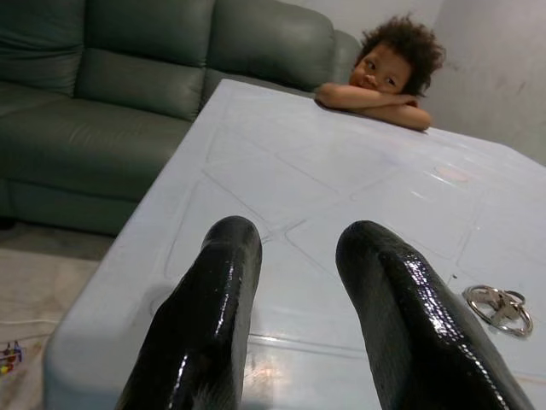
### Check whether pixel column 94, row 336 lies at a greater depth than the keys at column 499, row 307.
nope

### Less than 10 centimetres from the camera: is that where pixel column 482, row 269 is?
nope

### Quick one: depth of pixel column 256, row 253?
9.4 centimetres.

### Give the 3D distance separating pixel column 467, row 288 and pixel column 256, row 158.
Around 23.5 centimetres.

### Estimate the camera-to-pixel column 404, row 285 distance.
6.8 centimetres, roughly.

